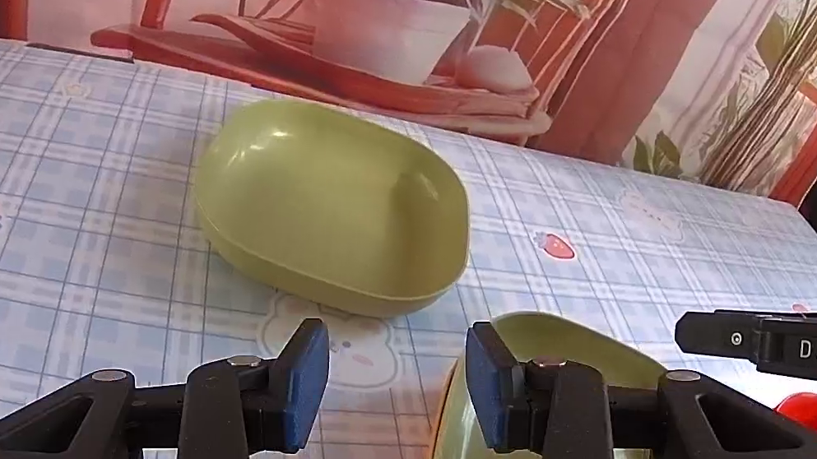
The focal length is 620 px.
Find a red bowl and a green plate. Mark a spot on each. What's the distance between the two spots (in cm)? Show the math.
Red bowl: at (809, 409), depth ≈ 28.1 cm
Green plate: at (324, 205), depth ≈ 35.6 cm
Difference in the image plane ≈ 30.6 cm
Depth difference = 35.6 - 28.1 = 7.5 cm
Distance = √(difference in the image plane² + depth difference²) = √(30.6² + 7.5²) = 31.5 cm
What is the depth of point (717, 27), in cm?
59.9
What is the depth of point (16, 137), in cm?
31.1
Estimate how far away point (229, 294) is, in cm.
28.7
